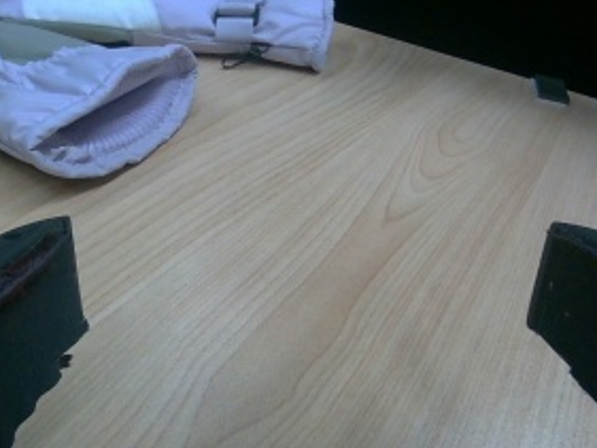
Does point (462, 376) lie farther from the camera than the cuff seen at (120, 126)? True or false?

False.

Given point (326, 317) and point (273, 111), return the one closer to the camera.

point (326, 317)

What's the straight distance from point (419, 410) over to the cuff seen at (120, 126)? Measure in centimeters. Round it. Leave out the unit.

17

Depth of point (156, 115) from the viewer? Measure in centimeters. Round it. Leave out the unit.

23

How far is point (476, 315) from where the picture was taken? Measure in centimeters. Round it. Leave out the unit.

17

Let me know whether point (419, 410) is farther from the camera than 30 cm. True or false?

False.

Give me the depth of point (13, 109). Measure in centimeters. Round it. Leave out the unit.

18

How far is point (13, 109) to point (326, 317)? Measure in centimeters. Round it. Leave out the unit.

15

